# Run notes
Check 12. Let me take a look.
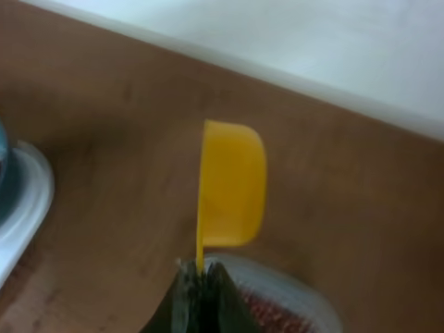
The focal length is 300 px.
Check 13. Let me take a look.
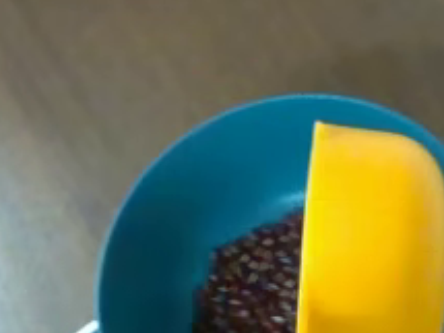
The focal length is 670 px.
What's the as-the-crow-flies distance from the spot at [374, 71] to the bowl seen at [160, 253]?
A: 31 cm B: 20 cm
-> B
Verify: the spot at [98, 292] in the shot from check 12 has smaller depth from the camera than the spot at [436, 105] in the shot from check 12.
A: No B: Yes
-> B
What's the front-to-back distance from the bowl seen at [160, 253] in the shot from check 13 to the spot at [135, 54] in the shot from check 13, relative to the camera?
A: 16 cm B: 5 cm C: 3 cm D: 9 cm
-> A
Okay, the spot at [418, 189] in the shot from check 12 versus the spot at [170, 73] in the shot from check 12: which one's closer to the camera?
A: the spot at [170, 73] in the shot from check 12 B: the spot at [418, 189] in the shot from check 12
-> B
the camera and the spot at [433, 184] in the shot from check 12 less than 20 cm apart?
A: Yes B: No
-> B
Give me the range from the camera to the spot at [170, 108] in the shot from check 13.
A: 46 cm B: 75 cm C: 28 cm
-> A
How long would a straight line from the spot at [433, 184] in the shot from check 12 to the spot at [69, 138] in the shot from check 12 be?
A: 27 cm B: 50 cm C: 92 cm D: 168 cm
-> B
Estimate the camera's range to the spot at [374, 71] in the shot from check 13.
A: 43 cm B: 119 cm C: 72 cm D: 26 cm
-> A
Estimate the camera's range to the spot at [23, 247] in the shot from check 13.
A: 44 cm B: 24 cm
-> A
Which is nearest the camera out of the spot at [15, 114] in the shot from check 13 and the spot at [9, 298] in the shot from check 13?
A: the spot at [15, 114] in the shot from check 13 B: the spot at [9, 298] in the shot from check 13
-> B
